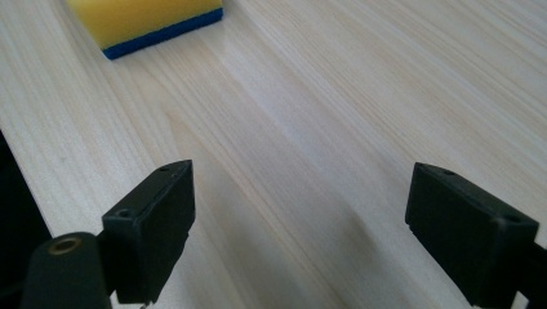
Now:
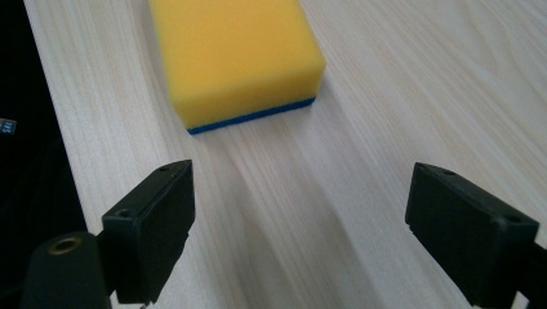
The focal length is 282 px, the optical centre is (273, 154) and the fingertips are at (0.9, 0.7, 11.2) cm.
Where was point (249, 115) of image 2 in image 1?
[161, 31]
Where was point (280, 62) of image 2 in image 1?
out of view
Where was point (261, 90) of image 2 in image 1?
out of view
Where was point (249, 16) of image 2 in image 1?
out of view
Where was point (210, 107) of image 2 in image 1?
[117, 19]
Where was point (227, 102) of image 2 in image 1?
[133, 12]
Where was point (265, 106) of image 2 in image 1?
[173, 18]
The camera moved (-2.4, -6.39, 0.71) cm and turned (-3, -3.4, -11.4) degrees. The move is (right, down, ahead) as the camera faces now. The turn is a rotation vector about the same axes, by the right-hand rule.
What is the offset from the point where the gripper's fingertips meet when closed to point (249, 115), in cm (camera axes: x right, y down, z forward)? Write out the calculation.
In image 1: (161, 31)
Lens distortion: small
With the camera's turn undone = (161, 31) rotated by (3, 3.4, 11.4) degrees = (205, -3)
Shift in y = -3 - 115 = -118 px
Pixels from centre = -3 - 154 = -157 px
Depth = (focal length · move down - pixels from centre · move ahead) / shift = (282 · (-6.39) - (-157) · 0.71) / (-118) = (-1801.98 - (-111.47)) / (-118) = -1690.51 / (-118) = 14.3 cm
Right of the camera = (x - centre x) · depth / focal length = (249 - 273) · 14.3 / 282 = -1.2 cm
Down from the camera = (y - centre y) · depth / focal length = (115 - 154) · 14.3 / 282 = -2.0 cm
Offset = (right, down, depth) - fingertips = (-1.2, -2.0, 14.3) - (0.9, 0.7, 11.2) = (-2.1, -2.7, 3.1) cm
Between the fingers? no
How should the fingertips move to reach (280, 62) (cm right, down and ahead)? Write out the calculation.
In image 1: out of view, so can't triangulate
Estimated depth ≈ 12.3 cm
Right of the camera = (x - centre x) · depth / focal length = (280 - 273) · 12.3 / 282 = 0.3 cm
Down from the camera = (y - centre y) · depth / focal length = (62 - 154) · 12.3 / 282 = -4.0 cm
Offset = (right, down, depth) - fingertips = (0.3, -4.0, 12.3) - (0.9, 0.7, 11.2) = (-0.6, -4.7, 1.1) cm
Between the fingers? no
